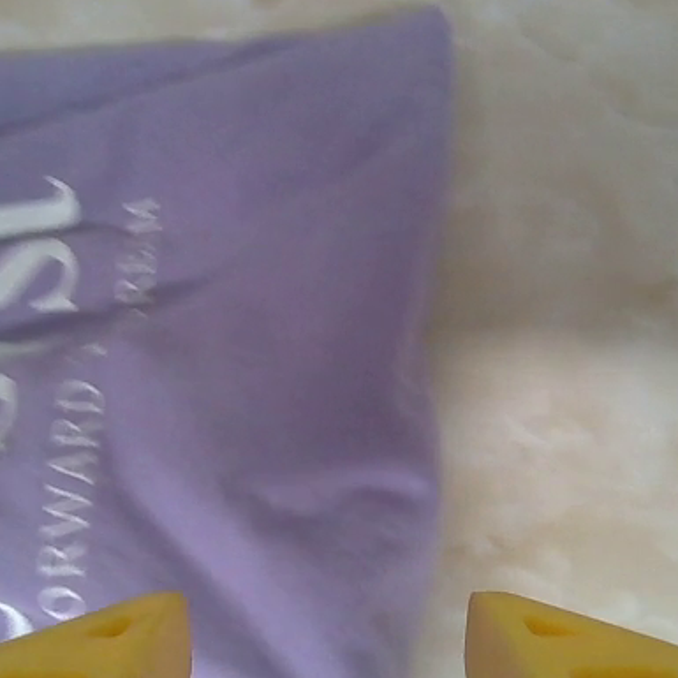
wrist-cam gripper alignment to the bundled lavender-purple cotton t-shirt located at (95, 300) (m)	left: 0.06, then up: 0.01
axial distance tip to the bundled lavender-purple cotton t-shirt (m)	0.11
